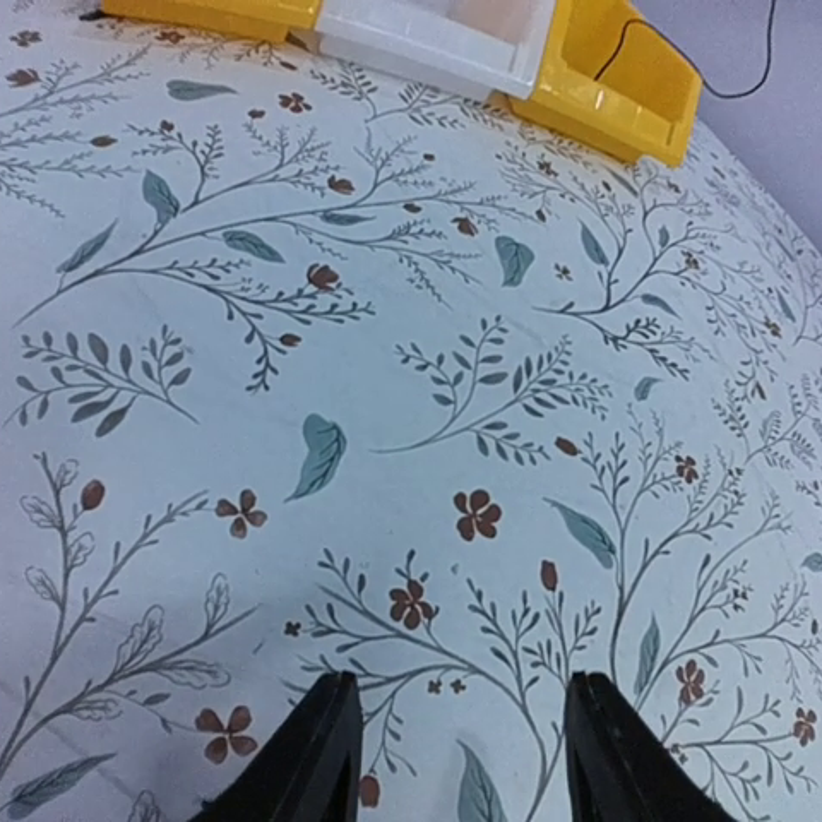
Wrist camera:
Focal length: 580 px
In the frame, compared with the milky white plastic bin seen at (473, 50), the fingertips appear lower.
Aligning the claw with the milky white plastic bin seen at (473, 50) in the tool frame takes 0.5 cm right and 13.8 cm up.
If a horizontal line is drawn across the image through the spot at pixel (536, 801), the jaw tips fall above it.
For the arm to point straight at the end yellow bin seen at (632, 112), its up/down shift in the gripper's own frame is 11.1 cm up.
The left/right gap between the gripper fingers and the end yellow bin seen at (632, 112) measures 10.2 cm right.
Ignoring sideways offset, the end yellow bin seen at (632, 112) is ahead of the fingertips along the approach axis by 29.9 cm.
